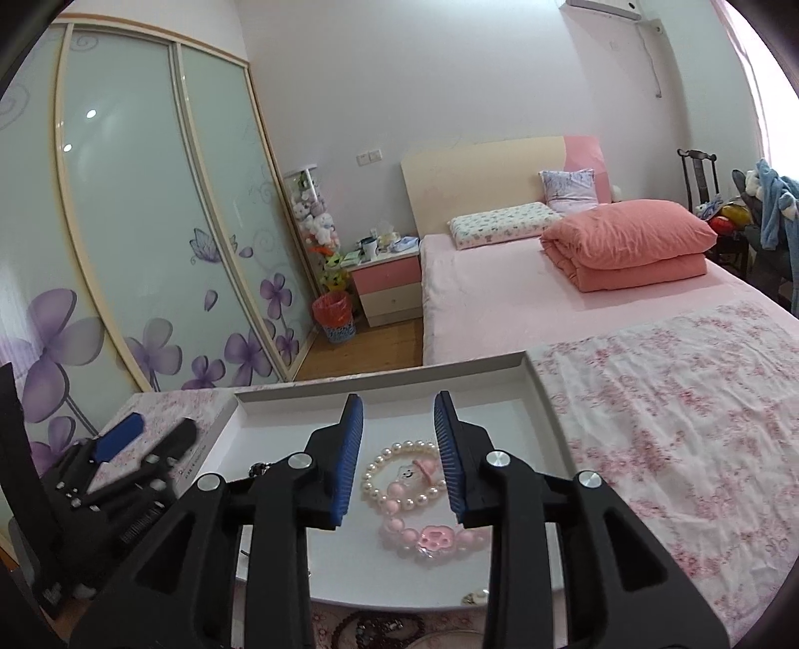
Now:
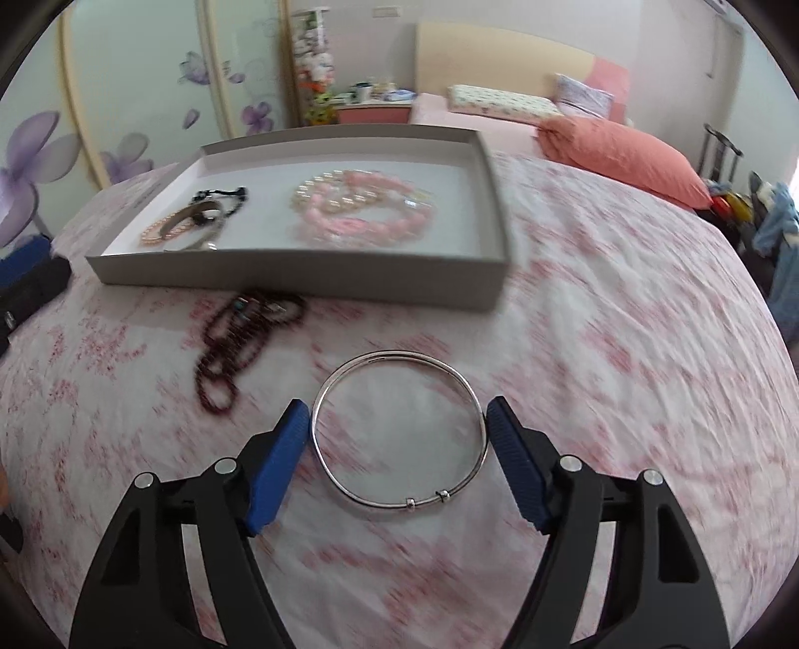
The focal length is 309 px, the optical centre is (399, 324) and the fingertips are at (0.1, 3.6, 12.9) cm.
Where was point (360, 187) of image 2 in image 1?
[430, 475]
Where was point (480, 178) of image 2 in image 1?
[539, 406]
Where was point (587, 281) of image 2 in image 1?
[659, 505]
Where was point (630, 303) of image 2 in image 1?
[698, 503]
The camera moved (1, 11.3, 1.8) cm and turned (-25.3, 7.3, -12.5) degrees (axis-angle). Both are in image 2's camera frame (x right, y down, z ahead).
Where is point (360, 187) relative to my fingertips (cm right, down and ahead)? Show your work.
Same point in image 1: (430, 475)
Lens distortion: too large to triangulate
Depth by eye ≈ 22.0 cm
Right of the camera ≈ -3.0 cm
Down from the camera ≈ -10.5 cm
From the fingertips = (right, down, depth) - fingertips = (-3.0, -10.5, 22.0) - (0.1, 3.6, 12.9) = (-3.1, -14.1, 9.1) cm
Would the fingertips close on that exact spot? no
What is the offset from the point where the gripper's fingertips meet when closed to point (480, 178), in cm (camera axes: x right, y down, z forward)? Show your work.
Same point in image 1: (539, 406)
Lens distortion: too large to triangulate
Depth by eye ≈ 22.2 cm
Right of the camera ≈ 6.5 cm
Down from the camera ≈ -11.7 cm
From the fingertips = (right, down, depth) - fingertips = (6.5, -11.7, 22.2) - (0.1, 3.6, 12.9) = (6.4, -15.3, 9.3) cm
Would the fingertips close on that exact spot? no
